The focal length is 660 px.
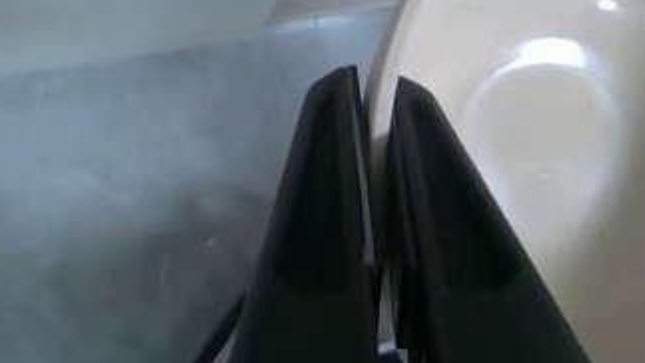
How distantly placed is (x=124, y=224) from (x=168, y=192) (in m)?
0.074

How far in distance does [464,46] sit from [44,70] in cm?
76.0

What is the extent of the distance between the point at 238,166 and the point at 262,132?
62 millimetres

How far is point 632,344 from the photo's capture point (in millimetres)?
166

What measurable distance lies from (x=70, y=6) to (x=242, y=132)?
1.330 ft

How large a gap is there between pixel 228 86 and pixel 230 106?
0.030 meters

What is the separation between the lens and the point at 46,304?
2.885ft

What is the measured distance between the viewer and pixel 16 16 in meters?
0.580

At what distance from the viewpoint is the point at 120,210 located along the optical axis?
2.984 feet

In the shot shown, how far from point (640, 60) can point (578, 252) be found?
5.4cm

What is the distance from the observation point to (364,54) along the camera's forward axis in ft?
3.309

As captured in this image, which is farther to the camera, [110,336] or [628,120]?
[110,336]

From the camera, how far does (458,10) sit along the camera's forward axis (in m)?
0.141

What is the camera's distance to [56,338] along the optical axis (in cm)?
88.2

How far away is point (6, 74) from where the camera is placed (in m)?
0.789

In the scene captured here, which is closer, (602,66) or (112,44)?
(602,66)

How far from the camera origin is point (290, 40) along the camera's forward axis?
98.2 centimetres

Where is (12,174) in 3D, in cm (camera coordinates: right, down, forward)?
(-41.6, -1.0, 87.1)

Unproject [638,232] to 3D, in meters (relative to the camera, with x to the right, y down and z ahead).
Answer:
(0.085, 0.013, 0.176)

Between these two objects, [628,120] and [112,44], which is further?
[112,44]

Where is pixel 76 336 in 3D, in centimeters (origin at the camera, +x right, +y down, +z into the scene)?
(-33.1, 20.6, 88.9)
